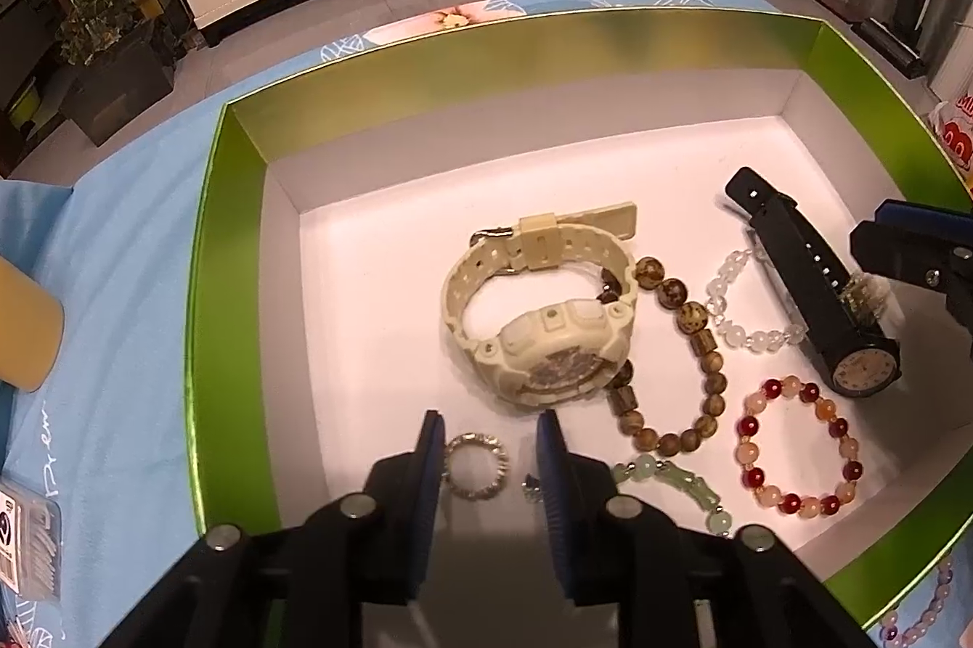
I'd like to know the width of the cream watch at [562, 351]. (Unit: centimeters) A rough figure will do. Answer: Around 6 cm
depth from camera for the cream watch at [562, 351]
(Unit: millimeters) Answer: Around 118 mm
